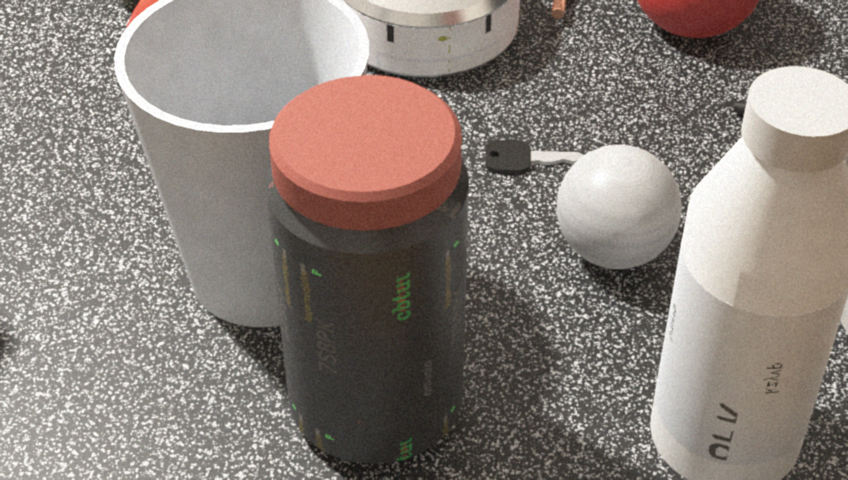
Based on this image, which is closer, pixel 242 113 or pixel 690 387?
pixel 690 387

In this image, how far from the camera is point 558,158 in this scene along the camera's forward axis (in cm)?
58.7

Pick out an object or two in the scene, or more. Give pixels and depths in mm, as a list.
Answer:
- bottle (758,286): 404 mm
- key (521,157): 587 mm

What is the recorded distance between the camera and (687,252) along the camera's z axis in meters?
0.423

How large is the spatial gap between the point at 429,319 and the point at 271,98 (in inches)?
5.35

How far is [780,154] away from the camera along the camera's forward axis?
0.383m

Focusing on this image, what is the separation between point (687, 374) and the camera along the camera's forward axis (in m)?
0.446

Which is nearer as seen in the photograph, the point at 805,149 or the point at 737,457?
the point at 805,149

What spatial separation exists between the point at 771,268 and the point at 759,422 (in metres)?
0.068

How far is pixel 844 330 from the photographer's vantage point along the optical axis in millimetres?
523

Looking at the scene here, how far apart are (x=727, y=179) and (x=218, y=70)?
202 mm

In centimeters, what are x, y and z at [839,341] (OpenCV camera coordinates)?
(15.2, 3.7, 51.9)

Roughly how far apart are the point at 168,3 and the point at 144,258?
0.109 meters

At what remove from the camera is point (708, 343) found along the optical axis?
429 millimetres

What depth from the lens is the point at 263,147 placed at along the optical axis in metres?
0.449

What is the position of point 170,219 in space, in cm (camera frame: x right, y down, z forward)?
(-8.9, -0.7, 50.0)

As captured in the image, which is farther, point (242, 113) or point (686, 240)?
point (242, 113)

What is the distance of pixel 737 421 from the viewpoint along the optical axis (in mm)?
446
